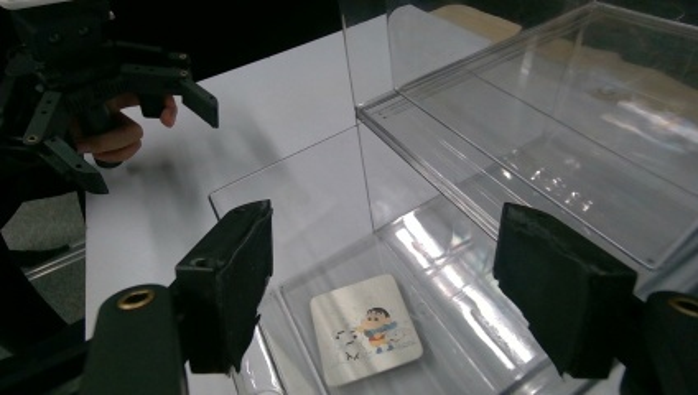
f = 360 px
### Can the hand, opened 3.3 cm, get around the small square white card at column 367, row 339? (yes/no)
no

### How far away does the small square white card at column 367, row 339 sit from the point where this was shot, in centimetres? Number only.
21.9

